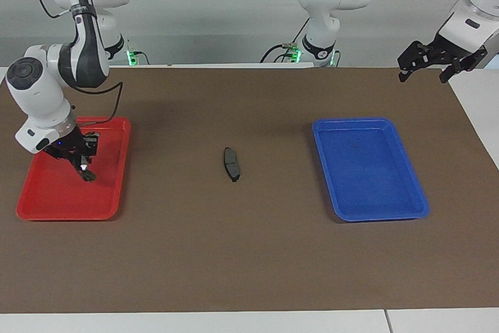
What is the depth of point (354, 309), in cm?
78.7
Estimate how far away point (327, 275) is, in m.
0.836
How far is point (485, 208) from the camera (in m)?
0.948
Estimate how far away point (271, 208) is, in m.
0.933
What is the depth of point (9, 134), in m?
1.057
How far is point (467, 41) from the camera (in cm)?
54.5
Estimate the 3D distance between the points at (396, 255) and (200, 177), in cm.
54.8
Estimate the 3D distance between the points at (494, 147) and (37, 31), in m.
2.070
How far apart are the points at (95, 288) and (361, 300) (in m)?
0.627
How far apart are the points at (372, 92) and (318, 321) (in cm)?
76.8
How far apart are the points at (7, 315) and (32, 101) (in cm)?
49.8
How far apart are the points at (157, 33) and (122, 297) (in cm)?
142.8
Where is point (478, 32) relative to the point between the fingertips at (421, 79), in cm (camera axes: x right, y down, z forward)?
-3.3, -4.2, -20.2
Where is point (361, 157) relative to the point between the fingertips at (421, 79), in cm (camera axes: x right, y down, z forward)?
-1.1, 19.1, 28.3
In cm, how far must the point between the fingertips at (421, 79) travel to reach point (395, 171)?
36.0
